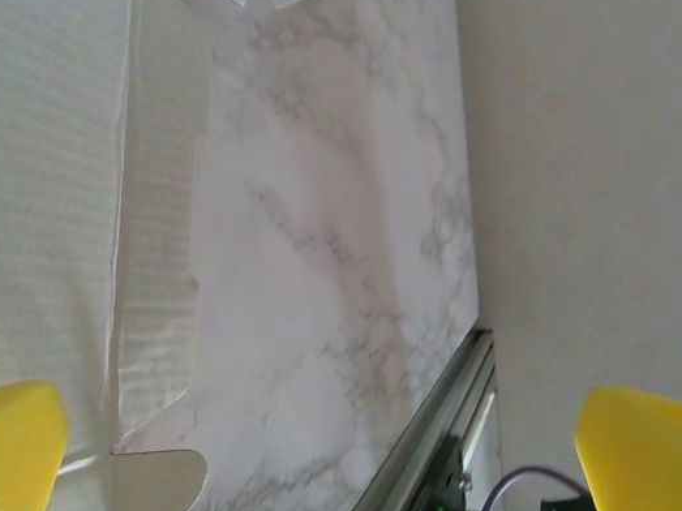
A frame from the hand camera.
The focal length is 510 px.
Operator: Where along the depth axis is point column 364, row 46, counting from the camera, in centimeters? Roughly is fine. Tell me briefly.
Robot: 28 cm or so.
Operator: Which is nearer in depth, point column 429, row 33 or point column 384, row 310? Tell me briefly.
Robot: It looks like point column 384, row 310 is nearer.
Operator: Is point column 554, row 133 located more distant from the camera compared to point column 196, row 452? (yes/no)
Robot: Yes
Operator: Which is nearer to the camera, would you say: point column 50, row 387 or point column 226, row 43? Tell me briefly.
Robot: Point column 50, row 387, I think.
